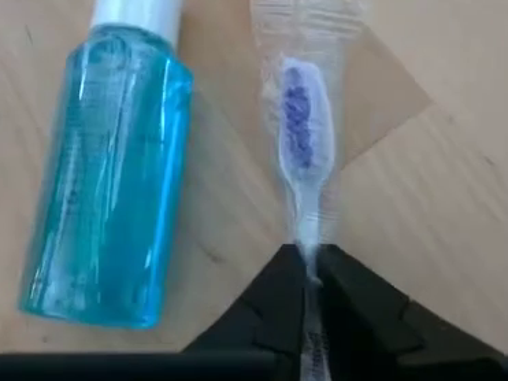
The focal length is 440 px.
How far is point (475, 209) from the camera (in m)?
0.11
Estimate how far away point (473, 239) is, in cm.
10.7
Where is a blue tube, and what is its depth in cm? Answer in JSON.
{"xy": [110, 143], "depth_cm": 10.3}
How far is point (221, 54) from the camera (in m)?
0.12
